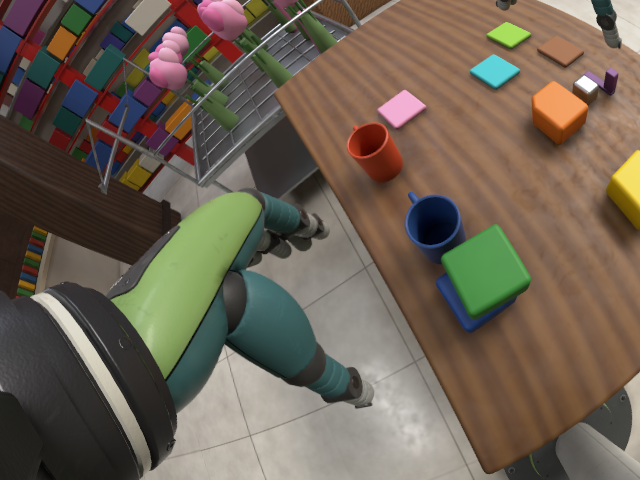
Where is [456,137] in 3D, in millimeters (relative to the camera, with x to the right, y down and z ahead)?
(258, -194, 517)

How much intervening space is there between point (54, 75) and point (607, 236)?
3.11m

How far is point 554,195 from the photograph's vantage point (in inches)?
15.13

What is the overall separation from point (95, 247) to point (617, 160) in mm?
2760

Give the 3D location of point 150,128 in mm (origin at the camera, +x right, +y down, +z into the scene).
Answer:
(-1512, -994, 2316)

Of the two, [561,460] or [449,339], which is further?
[561,460]

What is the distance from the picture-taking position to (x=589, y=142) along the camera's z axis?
1.197 feet

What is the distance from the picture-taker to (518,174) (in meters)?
0.43

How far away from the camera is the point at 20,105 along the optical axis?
149.9cm

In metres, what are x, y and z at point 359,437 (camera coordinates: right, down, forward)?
(0.172, 0.861, 1.135)

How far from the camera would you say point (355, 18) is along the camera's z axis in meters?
0.94

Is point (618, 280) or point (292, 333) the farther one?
point (618, 280)

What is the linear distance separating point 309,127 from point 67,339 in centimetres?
77.1

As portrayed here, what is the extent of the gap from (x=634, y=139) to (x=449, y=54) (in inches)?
18.04

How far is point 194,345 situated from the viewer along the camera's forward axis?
0.07m

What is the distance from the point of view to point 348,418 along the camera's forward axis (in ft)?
3.92

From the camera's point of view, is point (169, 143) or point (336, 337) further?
point (169, 143)

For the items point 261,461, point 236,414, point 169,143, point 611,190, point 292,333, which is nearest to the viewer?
point 292,333

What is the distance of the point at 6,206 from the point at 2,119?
0.62 m

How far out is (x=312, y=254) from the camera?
64.03 inches

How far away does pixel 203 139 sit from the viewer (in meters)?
1.50

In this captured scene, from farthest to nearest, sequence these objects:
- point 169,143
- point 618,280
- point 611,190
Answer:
point 169,143
point 611,190
point 618,280

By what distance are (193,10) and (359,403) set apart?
2.58m
